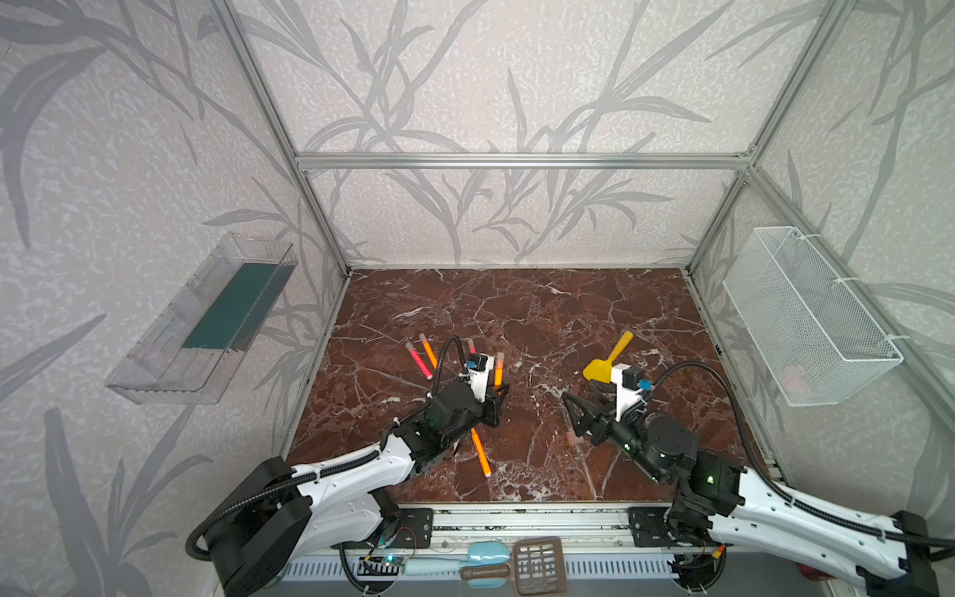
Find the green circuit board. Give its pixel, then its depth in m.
(389, 564), 0.721 m
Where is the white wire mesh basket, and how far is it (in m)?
(821, 341), 0.634 m
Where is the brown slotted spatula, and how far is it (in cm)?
(537, 567), 71.5 cm
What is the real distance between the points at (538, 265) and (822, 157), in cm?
75.8
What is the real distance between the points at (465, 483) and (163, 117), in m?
0.888
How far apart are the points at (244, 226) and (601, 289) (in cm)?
97.8
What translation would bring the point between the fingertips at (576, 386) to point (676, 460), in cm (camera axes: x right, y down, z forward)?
11.2, 6.7, -17.3
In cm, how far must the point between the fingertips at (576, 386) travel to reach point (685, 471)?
23.0
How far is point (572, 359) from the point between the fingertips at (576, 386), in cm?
31.0
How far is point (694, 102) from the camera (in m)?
0.881
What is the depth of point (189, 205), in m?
0.669
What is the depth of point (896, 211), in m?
0.640
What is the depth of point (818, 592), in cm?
70.5
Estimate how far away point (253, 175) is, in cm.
84.6
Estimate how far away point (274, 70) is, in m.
0.814
